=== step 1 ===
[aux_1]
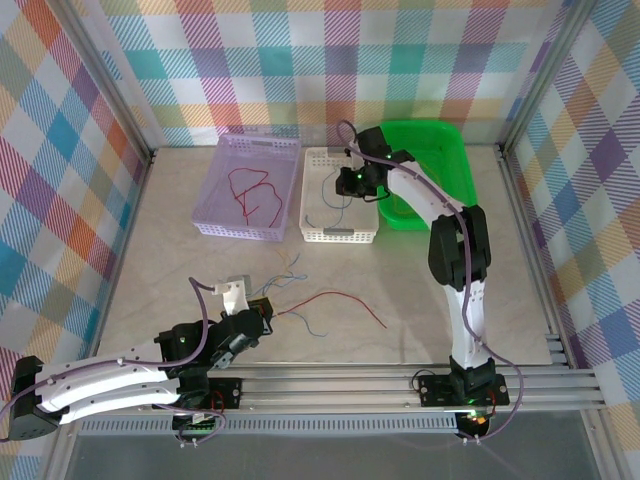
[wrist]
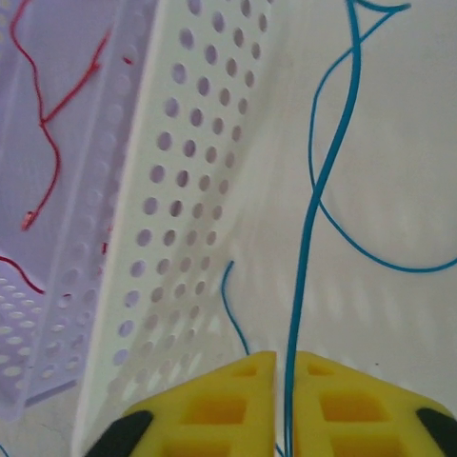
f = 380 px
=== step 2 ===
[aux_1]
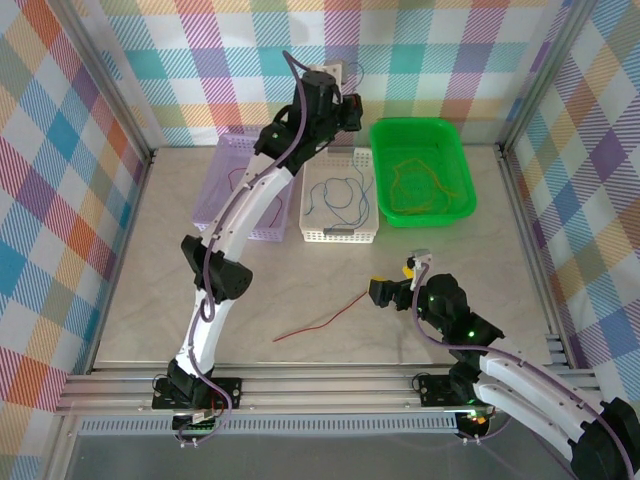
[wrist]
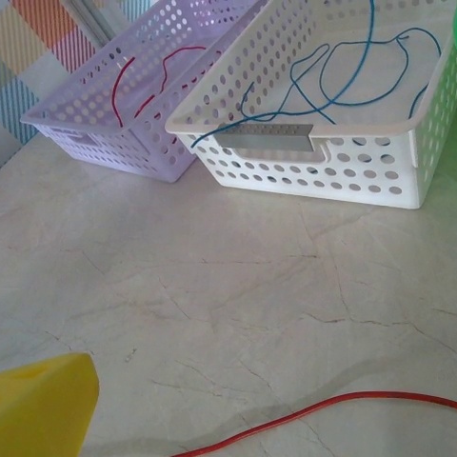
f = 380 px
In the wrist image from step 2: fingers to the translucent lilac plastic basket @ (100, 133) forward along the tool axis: 0.291 meters
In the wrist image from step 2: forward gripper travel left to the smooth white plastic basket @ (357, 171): 0.177 meters
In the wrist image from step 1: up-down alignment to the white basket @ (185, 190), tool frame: 0.008 meters up
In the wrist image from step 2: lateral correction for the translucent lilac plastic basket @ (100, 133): Left
